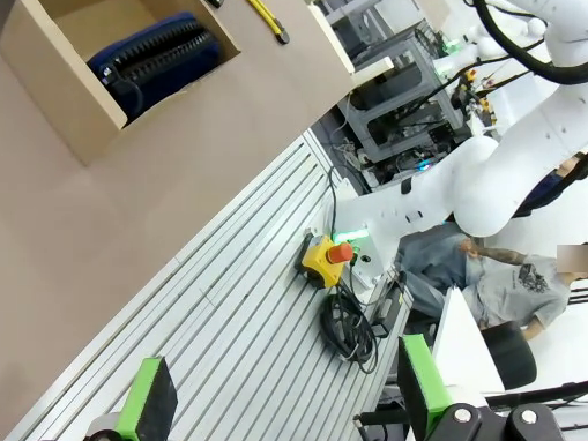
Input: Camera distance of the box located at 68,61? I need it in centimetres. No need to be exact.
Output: 32 cm
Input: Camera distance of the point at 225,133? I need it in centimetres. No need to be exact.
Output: 58 cm
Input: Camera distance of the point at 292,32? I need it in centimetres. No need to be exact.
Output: 81 cm
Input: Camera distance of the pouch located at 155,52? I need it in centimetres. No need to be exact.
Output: 41 cm
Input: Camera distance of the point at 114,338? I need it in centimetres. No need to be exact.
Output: 50 cm
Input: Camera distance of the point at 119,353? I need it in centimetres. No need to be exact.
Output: 50 cm
